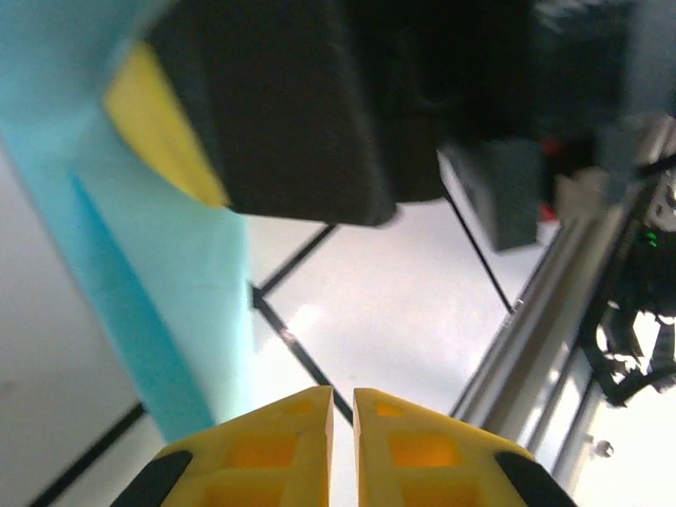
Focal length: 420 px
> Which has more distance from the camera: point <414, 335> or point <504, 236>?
point <414, 335>
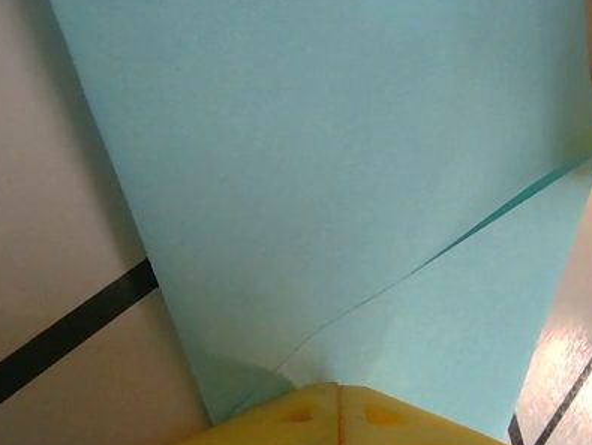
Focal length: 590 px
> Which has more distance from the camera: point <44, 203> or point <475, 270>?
point <475, 270>
